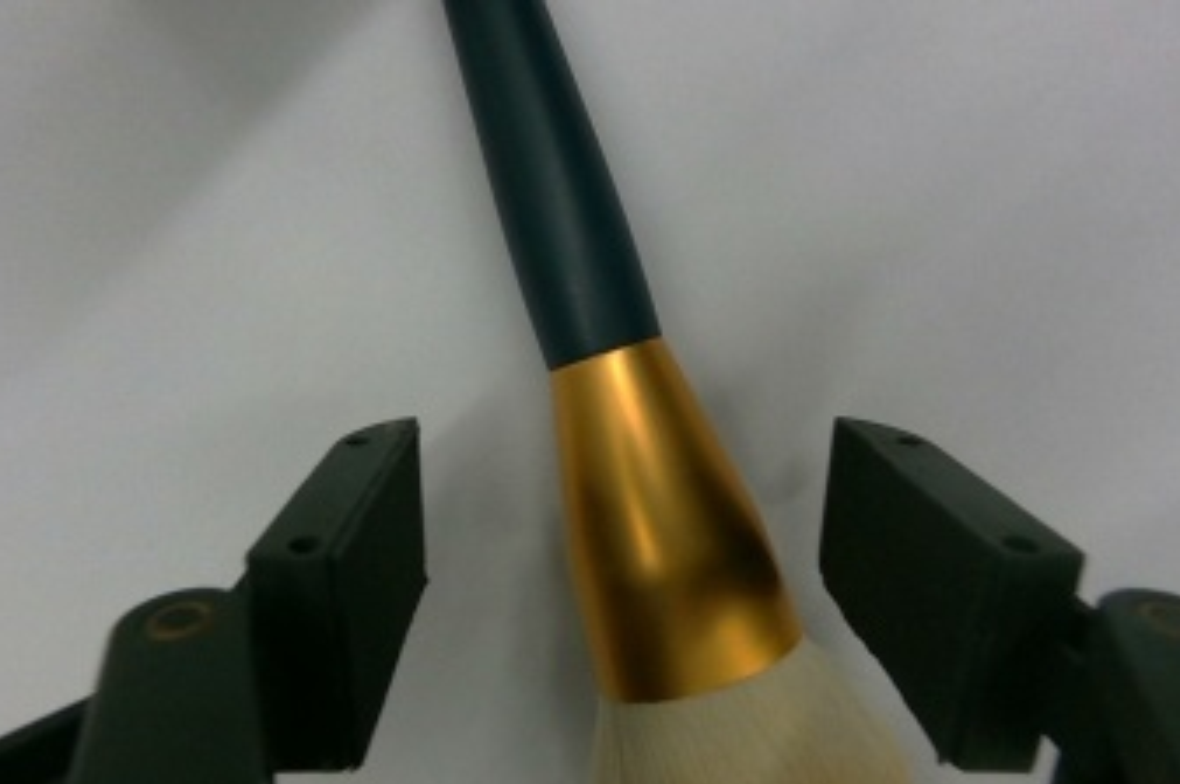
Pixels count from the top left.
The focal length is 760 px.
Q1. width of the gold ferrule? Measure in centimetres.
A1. 2.2cm

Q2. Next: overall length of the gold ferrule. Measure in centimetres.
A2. 4.0cm

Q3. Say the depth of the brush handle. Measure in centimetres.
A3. 8.7cm

